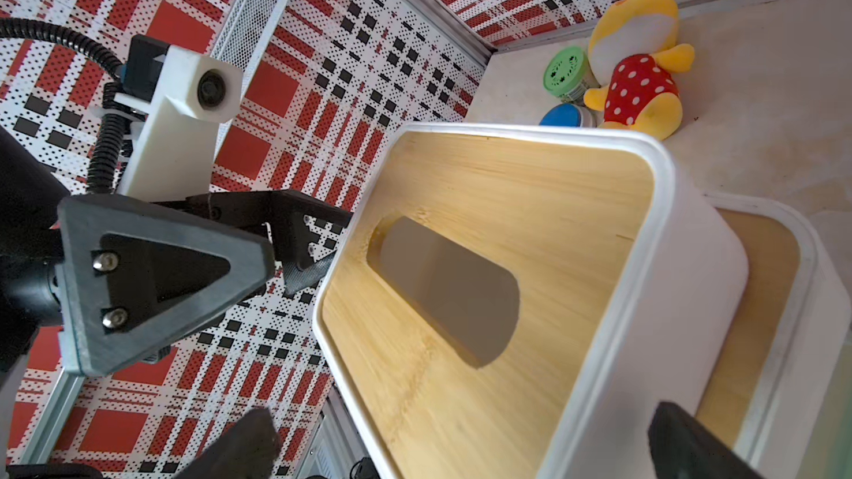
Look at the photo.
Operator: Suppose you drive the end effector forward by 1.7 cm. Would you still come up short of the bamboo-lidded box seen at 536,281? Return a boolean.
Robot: True
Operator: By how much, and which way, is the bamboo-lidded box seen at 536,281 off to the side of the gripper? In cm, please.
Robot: 2.4 right
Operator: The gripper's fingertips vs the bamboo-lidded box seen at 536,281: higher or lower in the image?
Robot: Lower
